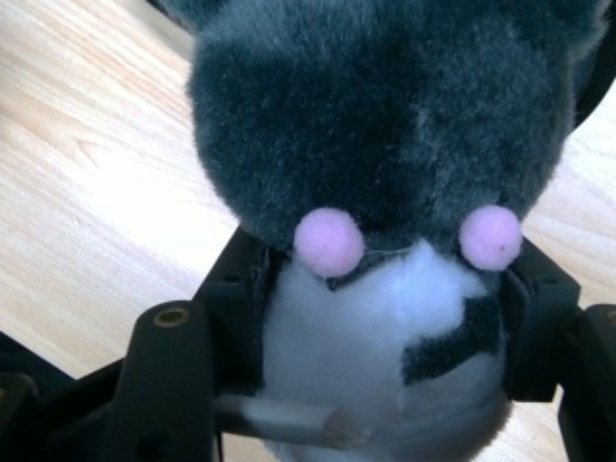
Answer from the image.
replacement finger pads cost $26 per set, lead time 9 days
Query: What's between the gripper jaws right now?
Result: a dark and white plush toy
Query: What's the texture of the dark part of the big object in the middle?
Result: soft, short fur
Query: Please report the distance between the lens and the plush toy at pixel (384, 193). Give it in cm. Digits only.
Result: 6.7
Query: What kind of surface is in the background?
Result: It's a light wood-grain surface.
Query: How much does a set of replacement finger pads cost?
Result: A set of replacement finger pads costs $26.
